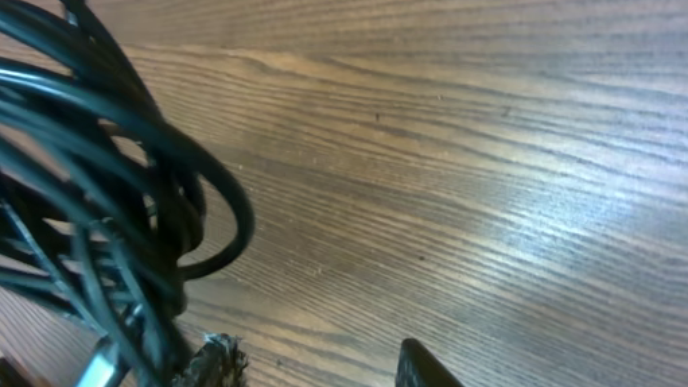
[request] Estimate the distance between the camera and pixel (501, 196). (Unit: metres)
[reply] 0.222
[request] checking depth order, pixel (89, 105) or pixel (508, 185) nearer the camera?
[reply] pixel (89, 105)
[request] Please report the distance between the lens and pixel (323, 89). (Unit: metres)
[reply] 0.283
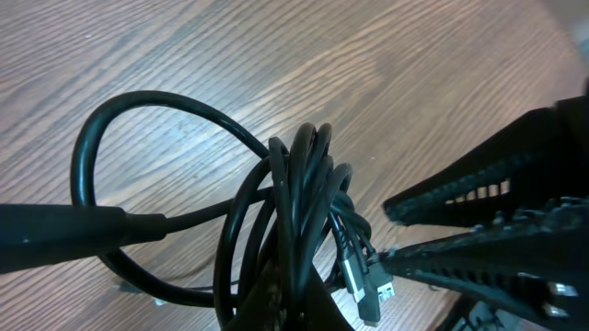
[request] Estimate the distance between the camera and pixel (383, 307). (Unit: metres)
[reply] 0.362
[request] checking depth order, pixel (261, 136) or pixel (424, 184) nearer the camera?
[reply] pixel (424, 184)
[request] Please report the distance between the lens and pixel (396, 242). (Unit: metres)
[reply] 0.375
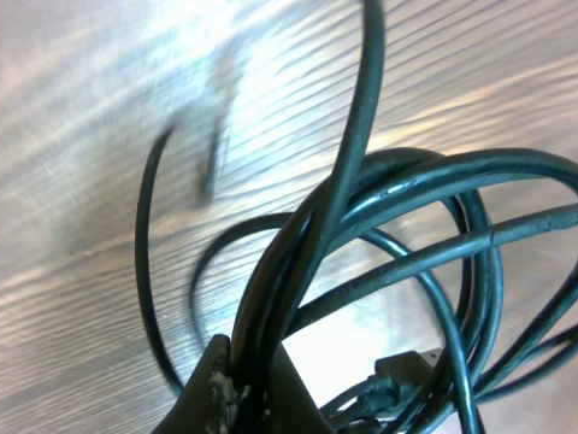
[request] Estimate the distance between the camera and pixel (164, 121). (Unit: metres)
[reply] 0.246
[request] checking depth order, pixel (402, 57) or pixel (376, 204) nearer the camera?
[reply] pixel (376, 204)
[request] Please report the distance between the lens and pixel (257, 223). (Unit: metres)
[reply] 0.272
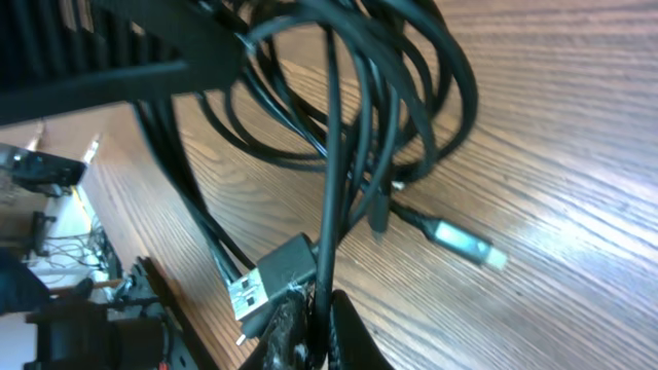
[request] Estimate the distance between the camera and pixel (472, 138). (Unit: metres)
[reply] 0.282
[request] checking depth order, pixel (380, 326) or pixel (308, 56) nearer the camera?
[reply] pixel (380, 326)
[request] Please report the distance between the lens and pixel (15, 184). (Unit: metres)
[reply] 3.171
